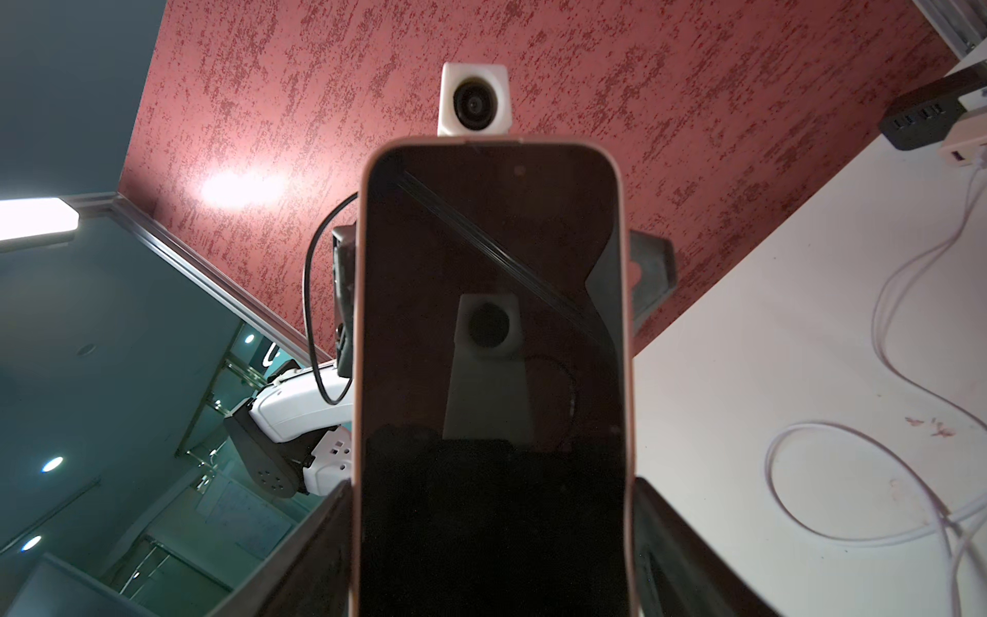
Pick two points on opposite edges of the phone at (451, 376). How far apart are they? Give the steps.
Physical span ≈ 7.3 cm
Edge pixels: (354, 377), (630, 376)
Apparent span = √((630 - 354)² + (377 - 376)²) = 276 px
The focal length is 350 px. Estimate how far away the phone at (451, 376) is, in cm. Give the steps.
Depth = focal length × physical span / apparent span = 350 × 7.3 / 276 = 9.3 cm
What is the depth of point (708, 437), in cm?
37.2
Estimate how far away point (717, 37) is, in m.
0.475
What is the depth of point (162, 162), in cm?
64.9
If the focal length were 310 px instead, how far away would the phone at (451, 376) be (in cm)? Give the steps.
Depth = focal length × physical span / apparent span = 310 × 7.3 / 276 = 8.2 cm
